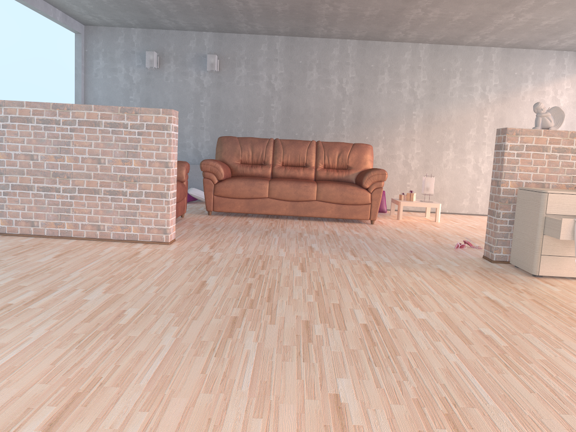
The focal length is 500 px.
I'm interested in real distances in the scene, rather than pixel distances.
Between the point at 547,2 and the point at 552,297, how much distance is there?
365 cm

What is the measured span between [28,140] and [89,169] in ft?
1.67

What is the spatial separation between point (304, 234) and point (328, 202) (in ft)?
3.48

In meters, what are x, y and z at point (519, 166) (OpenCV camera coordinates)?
(1.78, -0.38, 3.84)

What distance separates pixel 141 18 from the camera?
22.0 ft

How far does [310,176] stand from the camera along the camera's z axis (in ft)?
20.9

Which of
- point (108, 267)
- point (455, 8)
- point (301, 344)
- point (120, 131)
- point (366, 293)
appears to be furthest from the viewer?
point (455, 8)

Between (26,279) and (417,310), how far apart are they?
2.12m

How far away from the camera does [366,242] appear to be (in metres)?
4.59

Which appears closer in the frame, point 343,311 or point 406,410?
point 406,410

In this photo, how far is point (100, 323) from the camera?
213 cm

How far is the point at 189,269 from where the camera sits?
318 centimetres

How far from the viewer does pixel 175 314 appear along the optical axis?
7.55ft

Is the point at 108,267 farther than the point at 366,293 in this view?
Yes

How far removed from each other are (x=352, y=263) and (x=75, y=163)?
2271mm

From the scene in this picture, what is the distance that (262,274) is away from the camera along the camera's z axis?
10.3 ft

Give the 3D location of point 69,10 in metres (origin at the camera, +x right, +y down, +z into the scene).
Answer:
(-2.86, -2.69, 6.54)

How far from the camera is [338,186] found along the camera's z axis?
19.0 ft

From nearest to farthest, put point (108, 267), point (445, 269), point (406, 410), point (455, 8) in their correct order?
point (406, 410), point (108, 267), point (445, 269), point (455, 8)

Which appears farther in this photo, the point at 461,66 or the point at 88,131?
the point at 461,66

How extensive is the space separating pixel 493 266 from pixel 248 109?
465cm

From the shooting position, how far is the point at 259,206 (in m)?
5.83

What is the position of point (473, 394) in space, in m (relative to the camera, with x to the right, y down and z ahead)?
(0.62, 0.60, 1.67)
